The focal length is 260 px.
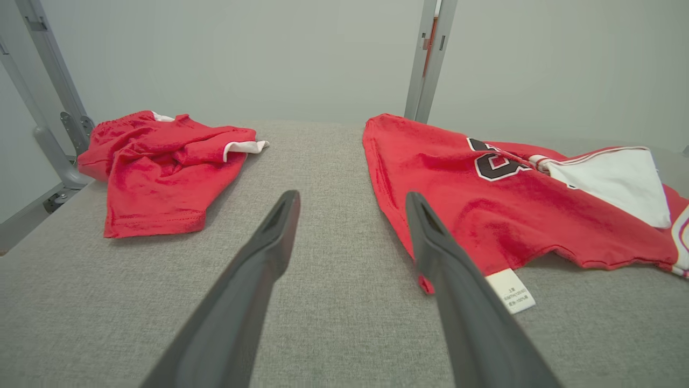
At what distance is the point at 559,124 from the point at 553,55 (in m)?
0.22

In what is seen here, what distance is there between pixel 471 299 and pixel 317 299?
15.5 centimetres

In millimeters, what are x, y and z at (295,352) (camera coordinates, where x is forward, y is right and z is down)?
(171, -32, 111)

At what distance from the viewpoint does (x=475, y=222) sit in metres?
0.25

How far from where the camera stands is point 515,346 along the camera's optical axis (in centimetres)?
5.3

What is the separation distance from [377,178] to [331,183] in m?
0.05

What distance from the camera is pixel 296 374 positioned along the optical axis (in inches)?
6.37

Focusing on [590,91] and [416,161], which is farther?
[590,91]

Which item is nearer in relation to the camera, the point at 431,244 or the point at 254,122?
the point at 431,244

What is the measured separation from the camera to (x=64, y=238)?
0.773 ft

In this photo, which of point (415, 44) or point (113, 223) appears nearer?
point (113, 223)

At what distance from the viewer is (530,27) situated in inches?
25.84

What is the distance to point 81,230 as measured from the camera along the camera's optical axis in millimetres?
244

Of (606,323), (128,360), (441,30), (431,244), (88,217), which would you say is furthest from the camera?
(441,30)

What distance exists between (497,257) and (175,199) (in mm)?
295

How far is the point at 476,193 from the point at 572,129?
79.9 cm

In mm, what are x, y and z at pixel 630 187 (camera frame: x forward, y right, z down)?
(284, 327, 3)

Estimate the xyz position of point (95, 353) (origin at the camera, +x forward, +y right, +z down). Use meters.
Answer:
(0.161, -0.163, 0.110)

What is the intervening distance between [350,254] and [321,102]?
2.030 feet

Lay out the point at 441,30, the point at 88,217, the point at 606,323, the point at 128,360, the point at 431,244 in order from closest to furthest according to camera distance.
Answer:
the point at 431,244, the point at 128,360, the point at 606,323, the point at 88,217, the point at 441,30

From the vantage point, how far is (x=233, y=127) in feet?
1.23

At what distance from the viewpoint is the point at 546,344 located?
181 mm

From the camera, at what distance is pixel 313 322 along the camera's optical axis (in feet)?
0.61
